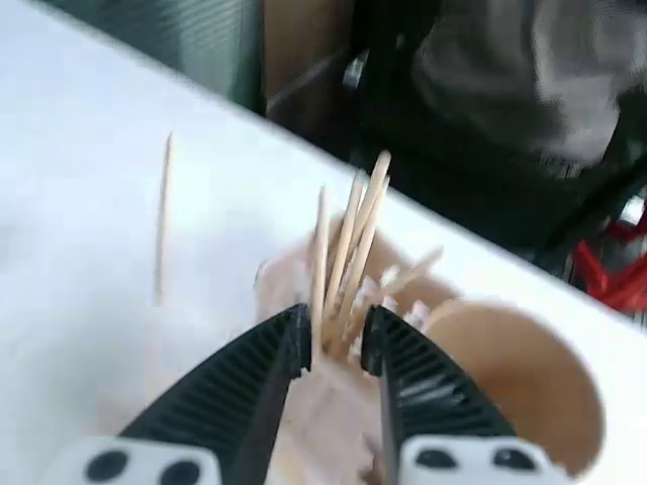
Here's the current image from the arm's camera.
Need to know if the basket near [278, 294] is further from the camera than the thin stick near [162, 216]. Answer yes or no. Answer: No
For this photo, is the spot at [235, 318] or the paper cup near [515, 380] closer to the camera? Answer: The paper cup near [515, 380]
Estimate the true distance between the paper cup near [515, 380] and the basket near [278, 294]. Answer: About 120 millimeters
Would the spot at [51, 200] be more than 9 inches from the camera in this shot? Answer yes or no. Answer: Yes
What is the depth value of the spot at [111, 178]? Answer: About 417 millimeters
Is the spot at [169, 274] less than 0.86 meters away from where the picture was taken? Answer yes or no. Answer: Yes
